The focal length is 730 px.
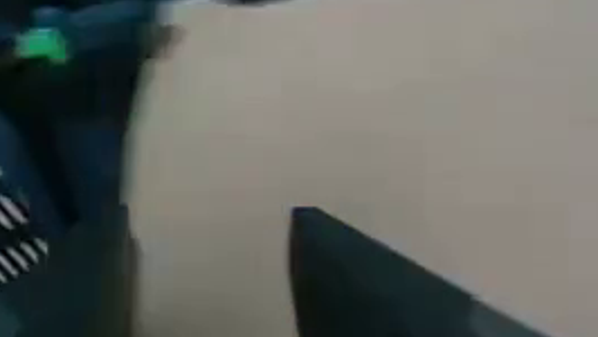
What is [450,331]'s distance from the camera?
73 millimetres

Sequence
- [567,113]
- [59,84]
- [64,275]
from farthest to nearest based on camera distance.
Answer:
1. [567,113]
2. [59,84]
3. [64,275]

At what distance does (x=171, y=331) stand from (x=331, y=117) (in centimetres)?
12.2

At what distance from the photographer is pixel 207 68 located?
0.39 metres

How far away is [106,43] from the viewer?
19.3 centimetres

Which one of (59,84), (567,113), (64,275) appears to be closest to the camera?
(64,275)

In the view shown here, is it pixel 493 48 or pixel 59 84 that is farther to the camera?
pixel 493 48

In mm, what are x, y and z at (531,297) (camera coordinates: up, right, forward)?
(-43, 76, 271)

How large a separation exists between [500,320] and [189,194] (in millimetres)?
266

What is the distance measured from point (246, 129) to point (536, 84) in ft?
0.41

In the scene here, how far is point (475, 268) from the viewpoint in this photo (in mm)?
282

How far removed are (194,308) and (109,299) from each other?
0.22m

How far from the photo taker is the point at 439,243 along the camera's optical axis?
29.1cm

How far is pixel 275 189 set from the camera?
32.4cm

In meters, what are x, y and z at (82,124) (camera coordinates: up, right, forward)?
(0.012, -0.063, 0.204)

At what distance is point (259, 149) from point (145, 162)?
5.8 cm

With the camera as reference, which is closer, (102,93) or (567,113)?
(102,93)

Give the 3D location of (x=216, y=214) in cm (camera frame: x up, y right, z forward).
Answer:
(-2.0, -3.7, 32.3)

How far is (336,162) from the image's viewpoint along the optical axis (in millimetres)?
327

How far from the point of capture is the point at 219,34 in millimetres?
405

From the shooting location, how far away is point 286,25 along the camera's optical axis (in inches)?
15.58
